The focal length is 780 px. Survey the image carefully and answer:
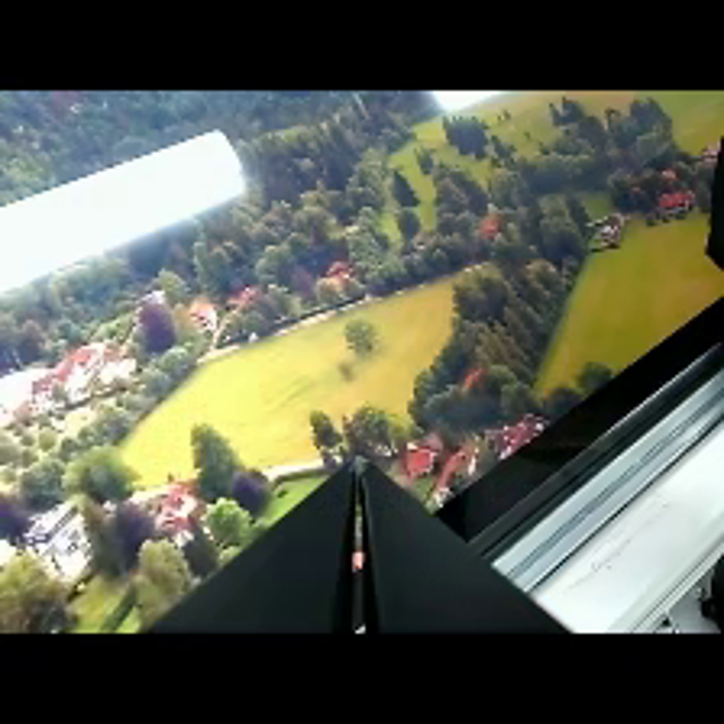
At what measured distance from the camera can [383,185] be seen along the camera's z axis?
2.069 feet

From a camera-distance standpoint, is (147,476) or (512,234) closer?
(147,476)

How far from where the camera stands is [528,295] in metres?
0.68

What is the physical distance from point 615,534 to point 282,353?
14.86 inches

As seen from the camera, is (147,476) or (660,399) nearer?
(147,476)

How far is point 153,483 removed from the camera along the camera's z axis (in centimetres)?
49.9

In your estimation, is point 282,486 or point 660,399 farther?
point 660,399

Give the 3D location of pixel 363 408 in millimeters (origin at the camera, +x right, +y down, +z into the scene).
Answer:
(20, 25, 583)

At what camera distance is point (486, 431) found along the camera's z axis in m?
0.64

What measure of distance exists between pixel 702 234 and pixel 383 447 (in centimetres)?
44.5

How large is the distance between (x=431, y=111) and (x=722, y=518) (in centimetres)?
48.1

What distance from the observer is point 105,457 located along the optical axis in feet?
1.60

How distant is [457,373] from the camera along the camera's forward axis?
63.0 centimetres

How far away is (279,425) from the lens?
0.55 m

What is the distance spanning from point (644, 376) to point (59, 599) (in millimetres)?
594

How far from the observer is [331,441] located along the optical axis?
1.852 feet

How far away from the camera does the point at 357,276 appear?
1.976 feet

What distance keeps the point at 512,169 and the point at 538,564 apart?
35.3 cm

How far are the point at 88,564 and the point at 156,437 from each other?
0.09m

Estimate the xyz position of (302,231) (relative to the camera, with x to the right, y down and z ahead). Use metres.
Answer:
(-0.027, -0.109, 0.588)

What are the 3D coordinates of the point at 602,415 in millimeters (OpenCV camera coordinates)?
(259, 40, 758)
